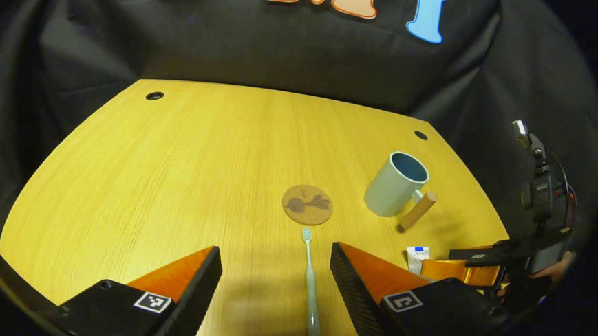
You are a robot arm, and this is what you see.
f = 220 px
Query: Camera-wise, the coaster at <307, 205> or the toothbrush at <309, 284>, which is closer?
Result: the toothbrush
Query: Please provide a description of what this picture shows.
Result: The picture shows a light wooden table bearing a mug, a round brown coaster and a toothbrush, with black and orange gripper fingers in the foreground and a dark cloth behind.
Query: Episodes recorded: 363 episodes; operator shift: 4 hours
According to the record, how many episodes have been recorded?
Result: 363 episodes
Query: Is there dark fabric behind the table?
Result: Yes, dark fabric hangs behind the table.
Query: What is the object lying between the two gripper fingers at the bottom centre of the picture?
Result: It is a toothbrush.
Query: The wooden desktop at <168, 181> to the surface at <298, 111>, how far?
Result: approx. 15.5 inches
